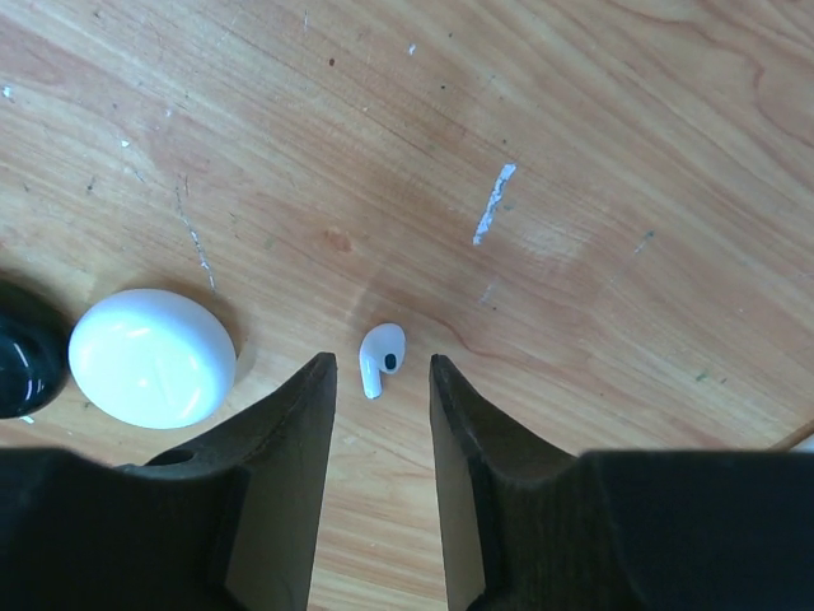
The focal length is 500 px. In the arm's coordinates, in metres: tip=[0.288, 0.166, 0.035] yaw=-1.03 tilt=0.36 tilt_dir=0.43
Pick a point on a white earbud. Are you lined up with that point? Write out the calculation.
White earbud: at (383, 349)
Going straight down, the gripper lands at: (381, 336)
Gap right in the picture ≈ 0.001 m
Gap up in the picture ≈ -0.005 m
Picture right, in the arm's axes = (cos(yaw), sin(yaw)) = (cos(-1.03), sin(-1.03)) = (0.515, -0.857)
Picture up, in the arm's axes = (-sin(yaw), cos(yaw)) = (0.857, 0.515)
Move = gap right × picture right + gap up × picture up = 0.001 × (0.515, -0.857) + (-0.005) × (0.857, 0.515) = (-0.004, -0.003) m
Target = tip + move = (0.288, 0.166) + (-0.004, -0.003) = (0.284, 0.163) m
Length of the move = √((-0.004)² + (-0.003)²) = 0.005 m
Lined up (within 0.02 m)? 0.005 < 0.02, so yes
